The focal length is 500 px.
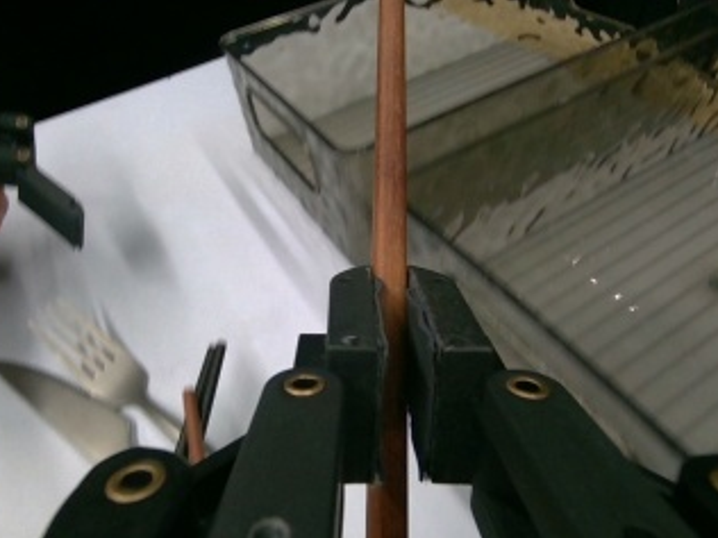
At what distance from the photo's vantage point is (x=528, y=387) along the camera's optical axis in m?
0.07

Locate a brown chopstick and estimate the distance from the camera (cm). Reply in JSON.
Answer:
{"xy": [387, 169], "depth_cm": 10.8}

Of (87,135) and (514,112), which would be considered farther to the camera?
(87,135)

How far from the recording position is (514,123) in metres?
0.20

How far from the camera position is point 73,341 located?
9.68 inches

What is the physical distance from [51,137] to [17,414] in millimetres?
256

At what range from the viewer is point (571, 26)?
382mm

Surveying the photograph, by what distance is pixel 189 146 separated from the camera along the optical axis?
357mm

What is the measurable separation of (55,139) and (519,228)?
0.36 meters

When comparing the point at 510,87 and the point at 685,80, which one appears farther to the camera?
the point at 685,80

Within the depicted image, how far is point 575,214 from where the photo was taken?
27.1 centimetres

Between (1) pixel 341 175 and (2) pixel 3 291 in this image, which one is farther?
(2) pixel 3 291

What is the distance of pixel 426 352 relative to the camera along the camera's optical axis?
7.8cm

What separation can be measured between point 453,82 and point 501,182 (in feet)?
0.59

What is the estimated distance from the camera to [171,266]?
27.6 centimetres

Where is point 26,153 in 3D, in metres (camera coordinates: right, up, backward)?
(-0.161, 0.056, -0.231)

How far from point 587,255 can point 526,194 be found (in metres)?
0.05

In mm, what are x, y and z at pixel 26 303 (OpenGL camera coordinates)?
(-188, -19, -269)
